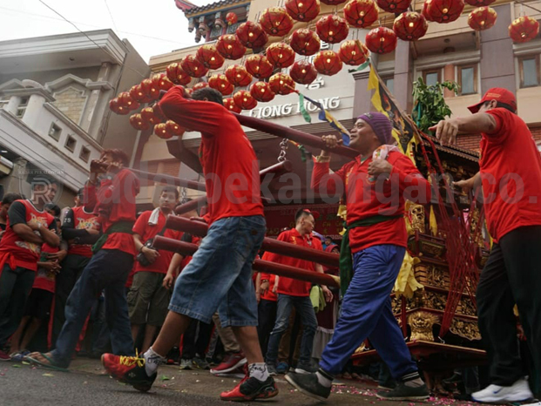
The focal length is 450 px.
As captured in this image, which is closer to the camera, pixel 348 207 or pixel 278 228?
pixel 348 207

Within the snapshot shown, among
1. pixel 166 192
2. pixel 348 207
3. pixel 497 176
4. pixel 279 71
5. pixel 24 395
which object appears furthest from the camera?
pixel 279 71

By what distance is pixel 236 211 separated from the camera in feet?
8.75

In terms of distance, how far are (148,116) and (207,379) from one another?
8.84 meters

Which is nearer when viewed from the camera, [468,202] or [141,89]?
[468,202]

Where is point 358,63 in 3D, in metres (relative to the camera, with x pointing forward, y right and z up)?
(8.83, 1.74, 2.77)

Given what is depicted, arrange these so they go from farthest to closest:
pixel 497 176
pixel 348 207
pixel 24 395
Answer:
pixel 348 207, pixel 497 176, pixel 24 395

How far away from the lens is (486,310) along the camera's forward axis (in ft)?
7.97

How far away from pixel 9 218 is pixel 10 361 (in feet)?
4.65

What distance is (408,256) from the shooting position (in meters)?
4.60

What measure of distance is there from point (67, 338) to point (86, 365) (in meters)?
1.21

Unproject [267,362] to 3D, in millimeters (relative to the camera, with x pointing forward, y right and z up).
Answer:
(5248, -29, -1874)

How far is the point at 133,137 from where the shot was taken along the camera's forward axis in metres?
18.1

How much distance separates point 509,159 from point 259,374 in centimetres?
182

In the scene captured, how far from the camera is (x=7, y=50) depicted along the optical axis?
17.9 metres

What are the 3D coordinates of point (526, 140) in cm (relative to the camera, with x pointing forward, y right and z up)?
(244, 142, 34)

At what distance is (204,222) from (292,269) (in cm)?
74

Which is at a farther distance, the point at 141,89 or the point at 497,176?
the point at 141,89

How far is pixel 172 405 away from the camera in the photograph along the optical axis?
212 cm

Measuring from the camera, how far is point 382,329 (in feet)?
9.35

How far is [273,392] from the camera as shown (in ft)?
8.41

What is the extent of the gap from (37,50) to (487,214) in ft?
63.0

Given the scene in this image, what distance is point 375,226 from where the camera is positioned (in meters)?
2.84
